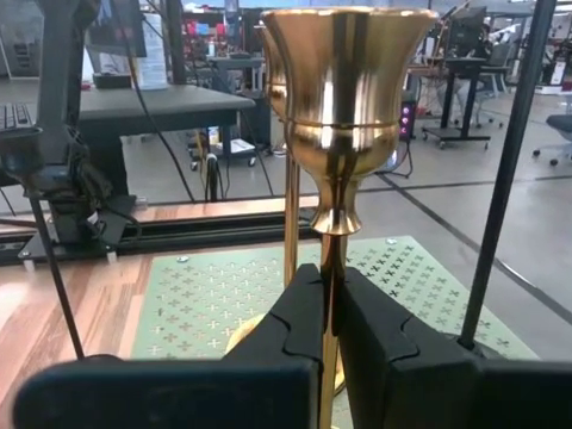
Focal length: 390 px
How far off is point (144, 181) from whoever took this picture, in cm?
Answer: about 315.7 cm
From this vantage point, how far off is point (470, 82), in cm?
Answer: about 398.0 cm
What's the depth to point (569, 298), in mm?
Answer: about 1830 mm
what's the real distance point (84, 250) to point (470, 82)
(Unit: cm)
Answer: about 432.1 cm
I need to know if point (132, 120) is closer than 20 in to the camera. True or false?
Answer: false
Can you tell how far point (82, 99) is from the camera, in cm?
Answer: about 98.5 cm
